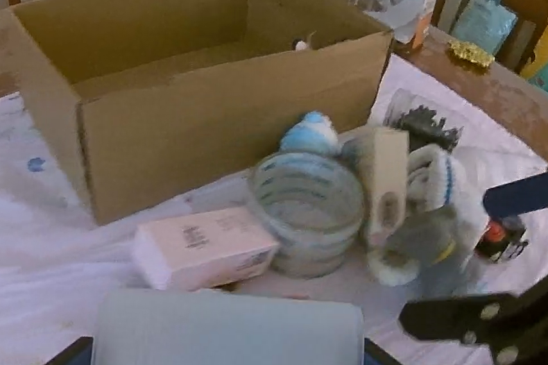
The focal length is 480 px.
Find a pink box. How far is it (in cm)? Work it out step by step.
Pixel: (200, 250)
Opposite edges: (135, 261), (274, 238)
Span in pixels = sqrt((274 - 135)**2 + (261 - 238)**2) = 141 px
Physical span ~ 8.7 cm
Distance from the camera = focal length * physical span / span in pixels = 480 * 8.7 / 141 = 29.6 cm
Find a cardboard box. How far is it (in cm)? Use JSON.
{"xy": [161, 85], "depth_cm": 28.7}
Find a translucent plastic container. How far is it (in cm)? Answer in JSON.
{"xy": [307, 198], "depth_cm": 37.6}
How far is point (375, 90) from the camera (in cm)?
43.1
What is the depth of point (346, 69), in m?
0.38
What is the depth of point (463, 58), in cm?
60.4
